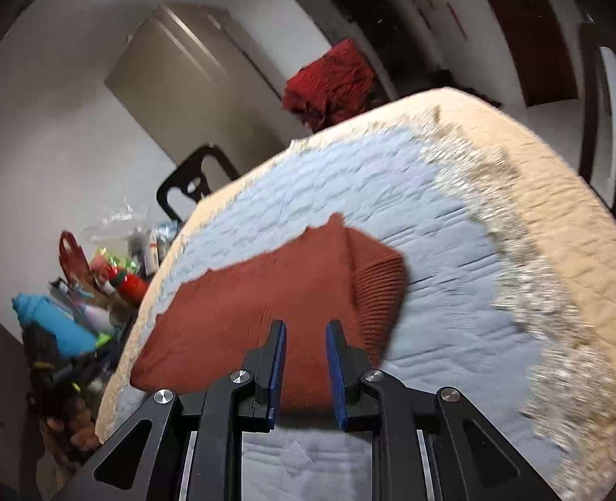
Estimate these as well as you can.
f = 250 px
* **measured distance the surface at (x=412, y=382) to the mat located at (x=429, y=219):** 5.4 inches
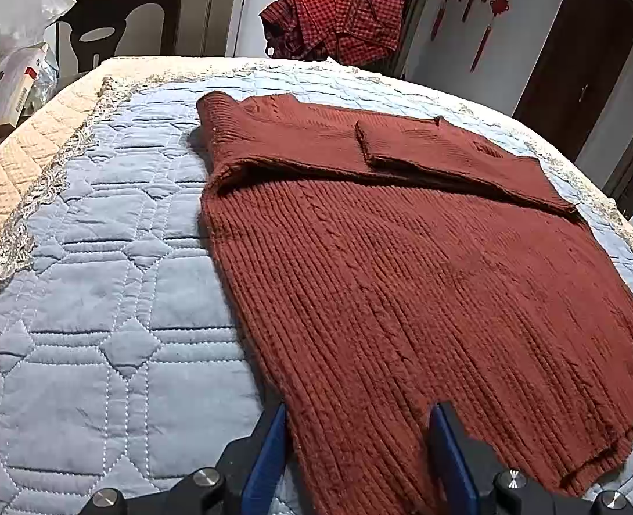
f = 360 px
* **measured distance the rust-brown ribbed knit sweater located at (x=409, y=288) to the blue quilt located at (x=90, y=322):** 5.8 inches
